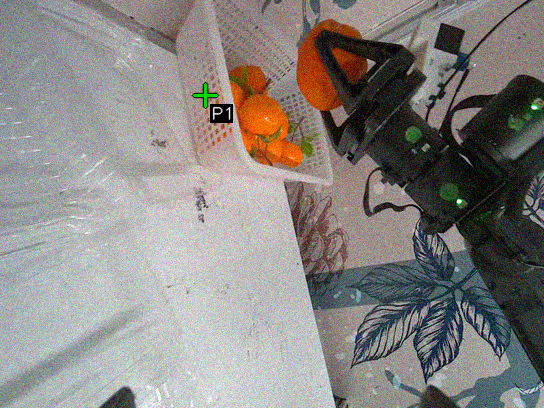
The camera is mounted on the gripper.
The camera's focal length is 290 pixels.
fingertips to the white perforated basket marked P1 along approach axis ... 15 inches
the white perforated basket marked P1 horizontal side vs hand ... left
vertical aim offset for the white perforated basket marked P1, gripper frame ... up by 3 inches
